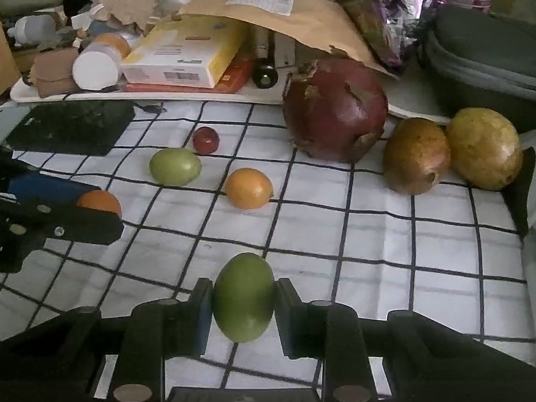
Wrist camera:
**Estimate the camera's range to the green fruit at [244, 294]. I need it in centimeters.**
It's 14 centimeters away.

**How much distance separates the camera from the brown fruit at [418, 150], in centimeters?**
About 22 centimeters from the camera.

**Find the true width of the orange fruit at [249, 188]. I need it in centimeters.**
Around 3 centimeters across.

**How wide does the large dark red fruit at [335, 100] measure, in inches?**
About 3 inches.

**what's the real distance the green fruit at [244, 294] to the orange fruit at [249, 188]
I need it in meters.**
Roughly 0.12 meters.

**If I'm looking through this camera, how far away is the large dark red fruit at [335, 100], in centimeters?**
23 centimeters from the camera.

